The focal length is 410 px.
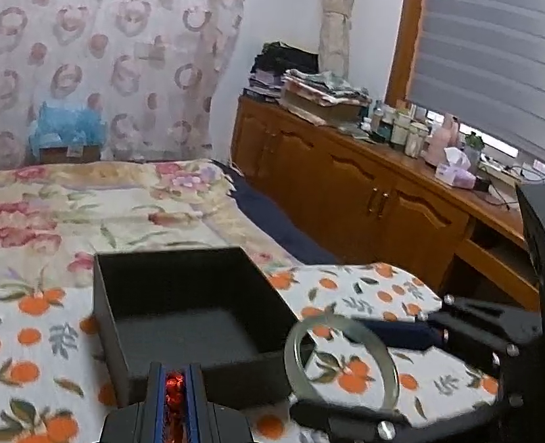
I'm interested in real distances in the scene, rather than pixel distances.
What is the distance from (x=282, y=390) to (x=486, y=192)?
159.0 centimetres

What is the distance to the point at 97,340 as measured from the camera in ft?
0.920

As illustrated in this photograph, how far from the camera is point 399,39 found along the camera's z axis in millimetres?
1899

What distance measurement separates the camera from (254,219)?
129.0 centimetres

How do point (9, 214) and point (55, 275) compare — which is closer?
point (55, 275)

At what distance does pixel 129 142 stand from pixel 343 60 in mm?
1273

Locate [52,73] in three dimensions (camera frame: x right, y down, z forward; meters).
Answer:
(-1.036, -0.776, 1.702)

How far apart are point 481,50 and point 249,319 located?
1.882 metres

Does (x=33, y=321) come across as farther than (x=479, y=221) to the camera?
No

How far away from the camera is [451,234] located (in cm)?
133.8

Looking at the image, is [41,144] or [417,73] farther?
[417,73]

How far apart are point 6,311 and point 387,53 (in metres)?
2.149

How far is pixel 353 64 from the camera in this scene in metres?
2.160

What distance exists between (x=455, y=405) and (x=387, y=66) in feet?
6.544

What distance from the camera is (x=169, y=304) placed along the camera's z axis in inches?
13.07

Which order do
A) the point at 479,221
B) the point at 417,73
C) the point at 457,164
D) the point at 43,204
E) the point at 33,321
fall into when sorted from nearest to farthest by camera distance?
the point at 33,321, the point at 43,204, the point at 479,221, the point at 457,164, the point at 417,73

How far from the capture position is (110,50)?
1.824m

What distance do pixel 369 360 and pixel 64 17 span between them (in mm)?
2002

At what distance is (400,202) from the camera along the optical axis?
1515 millimetres

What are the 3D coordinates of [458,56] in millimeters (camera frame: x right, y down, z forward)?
(946, -810, 1722)

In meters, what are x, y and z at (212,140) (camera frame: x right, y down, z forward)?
(-0.345, -0.491, 2.390)

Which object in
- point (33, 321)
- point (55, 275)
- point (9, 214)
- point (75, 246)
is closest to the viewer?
point (33, 321)

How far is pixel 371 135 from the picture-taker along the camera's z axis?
72.37 inches
